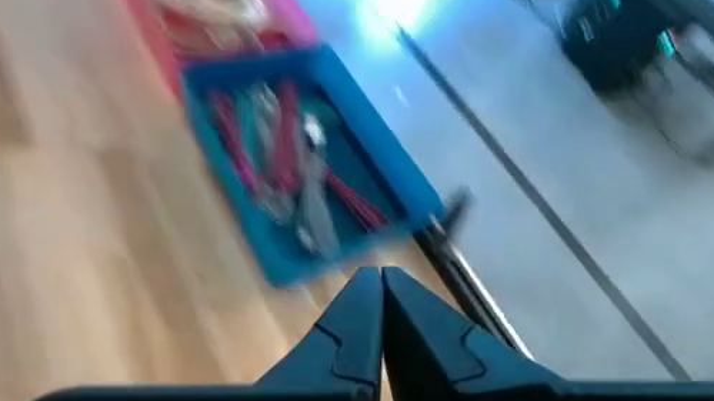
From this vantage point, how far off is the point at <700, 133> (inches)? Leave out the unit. 101.9
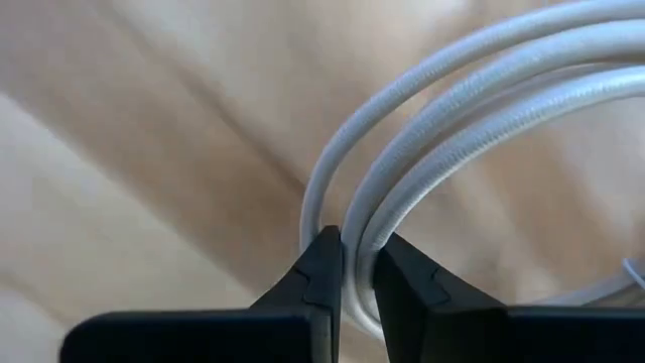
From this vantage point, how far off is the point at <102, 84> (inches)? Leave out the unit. 3.9
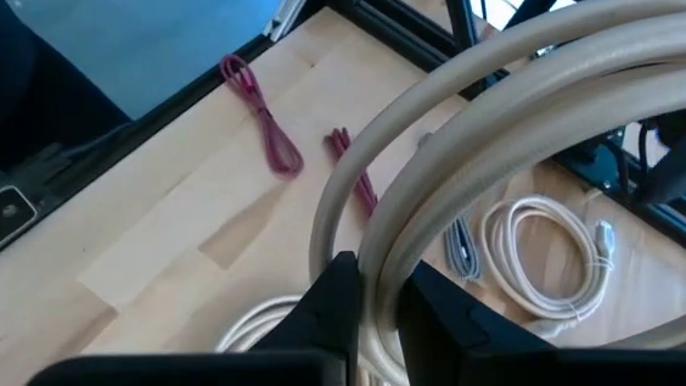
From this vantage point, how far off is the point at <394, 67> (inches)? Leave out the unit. 19.7
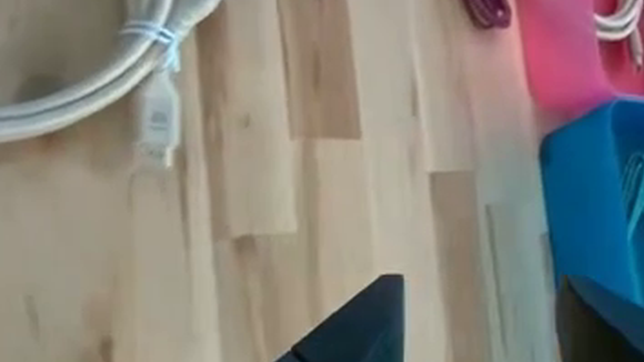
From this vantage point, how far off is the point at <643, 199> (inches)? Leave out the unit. 15.9
